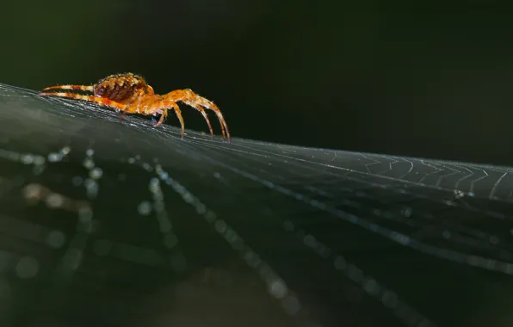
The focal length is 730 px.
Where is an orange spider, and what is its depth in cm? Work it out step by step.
Pixel: (139, 99)
Edge pixels: (43, 89), (222, 114)
Apparent size = sqrt((222 - 43)^2 + (114 - 89)^2) = 181 px
True size: about 2.5 cm
Distance from the camera = focal length * true size / apparent size = 730 * 2.5 / 181 = 10.1 cm
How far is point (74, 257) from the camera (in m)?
0.055
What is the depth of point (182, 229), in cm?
6.1
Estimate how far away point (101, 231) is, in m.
0.058
